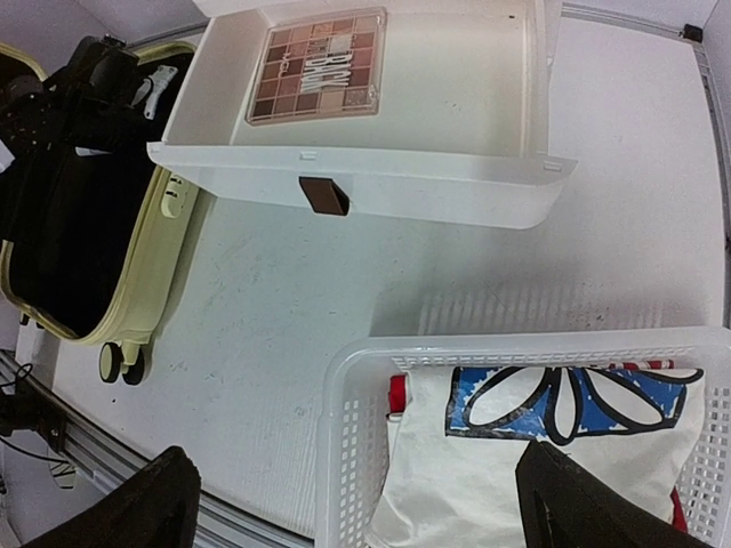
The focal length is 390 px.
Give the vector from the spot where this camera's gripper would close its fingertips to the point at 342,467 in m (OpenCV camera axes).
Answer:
(-0.013, 0.101, 0.190)

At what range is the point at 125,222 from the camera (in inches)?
20.53

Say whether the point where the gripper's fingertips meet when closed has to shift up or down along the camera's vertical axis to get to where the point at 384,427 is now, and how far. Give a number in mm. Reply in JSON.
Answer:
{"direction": "down", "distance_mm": 83}

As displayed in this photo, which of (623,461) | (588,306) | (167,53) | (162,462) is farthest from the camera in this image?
(167,53)

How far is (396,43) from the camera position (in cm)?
26.5

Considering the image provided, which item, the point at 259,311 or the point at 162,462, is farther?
the point at 259,311

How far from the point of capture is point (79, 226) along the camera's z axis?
0.549 m

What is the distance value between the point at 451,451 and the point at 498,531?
0.087m

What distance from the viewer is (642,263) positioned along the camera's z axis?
32.7 cm

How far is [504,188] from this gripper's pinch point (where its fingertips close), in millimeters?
141

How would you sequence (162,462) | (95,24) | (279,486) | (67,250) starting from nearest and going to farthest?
(162,462) < (279,486) < (67,250) < (95,24)

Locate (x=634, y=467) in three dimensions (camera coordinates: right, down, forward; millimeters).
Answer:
(229, 159, 241)

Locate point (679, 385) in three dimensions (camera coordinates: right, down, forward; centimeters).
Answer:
(26.2, 9.0, 23.7)

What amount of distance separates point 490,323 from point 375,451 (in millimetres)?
161

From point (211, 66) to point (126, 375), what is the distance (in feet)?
1.297

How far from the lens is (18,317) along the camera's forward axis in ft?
1.967

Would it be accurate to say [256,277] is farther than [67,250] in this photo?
No

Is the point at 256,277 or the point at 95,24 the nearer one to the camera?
the point at 256,277

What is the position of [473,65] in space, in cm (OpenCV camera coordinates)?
(8.3, -15.1, 24.7)

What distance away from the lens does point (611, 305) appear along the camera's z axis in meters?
0.330

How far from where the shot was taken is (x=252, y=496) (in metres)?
0.391

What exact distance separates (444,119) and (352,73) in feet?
0.262

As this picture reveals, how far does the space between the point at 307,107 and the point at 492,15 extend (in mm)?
164

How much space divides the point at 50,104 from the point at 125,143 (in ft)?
0.340

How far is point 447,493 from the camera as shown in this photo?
29.2cm

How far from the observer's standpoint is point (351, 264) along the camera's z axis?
16.39 inches

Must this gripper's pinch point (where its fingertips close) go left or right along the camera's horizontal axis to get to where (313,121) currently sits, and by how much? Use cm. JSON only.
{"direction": "left", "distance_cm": 3.3}
